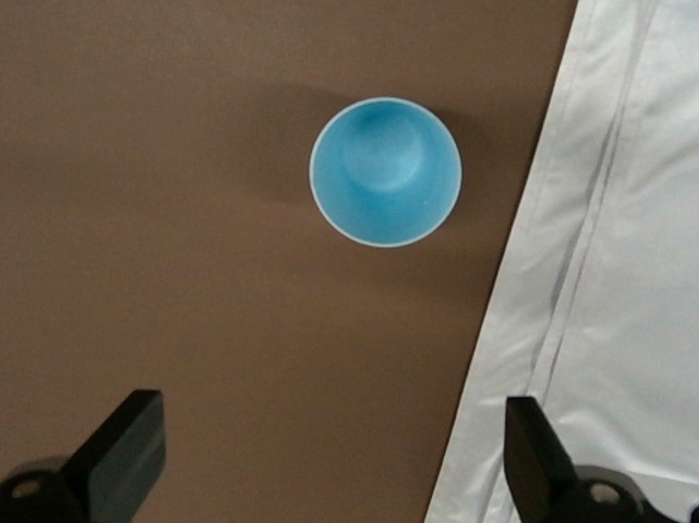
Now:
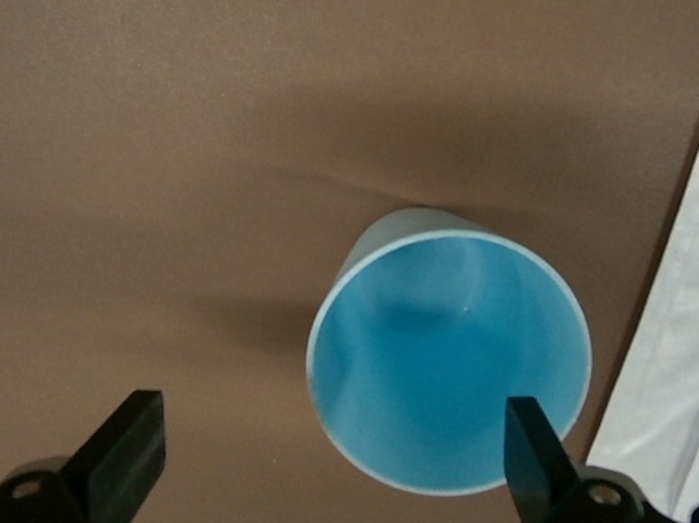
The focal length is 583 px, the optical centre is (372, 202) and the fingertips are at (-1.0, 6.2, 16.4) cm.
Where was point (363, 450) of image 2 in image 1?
[351, 229]
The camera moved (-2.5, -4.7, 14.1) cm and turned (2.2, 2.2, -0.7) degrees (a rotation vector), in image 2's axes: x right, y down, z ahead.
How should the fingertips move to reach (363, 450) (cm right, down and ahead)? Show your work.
In image 1: (351, 229)
Lens distortion: small
Without the rotation = (351, 229) rotated by (-2.2, -2.2, 0.7) degrees = (328, 251)
Disparity in y = 251 - 450 = -199 px
Pixels from centre = 251 - 202 = 49 px
Depth = (focal length × move down - pixels from centre × move ahead) / disparity = (583 × (-4.7) - 49 × 14.1) / (-199) = (-2740.1 - 690.9) / (-199) = -3431 / (-199) = 17.2 cm
Right of the camera = (x - centre x) × depth / focal length = (363 - 372) × 17.2 / 583 = -0.3 cm
Down from the camera = (y - centre y) × depth / focal length = (450 - 202) × 17.2 / 583 = 7.3 cm
Offset = (right, down, depth) - fingertips = (-0.3, 7.3, 17.2) - (-1.0, 6.2, 16.4) = (0.7, 1.1, 0.8) cm
Between the fingers? maybe
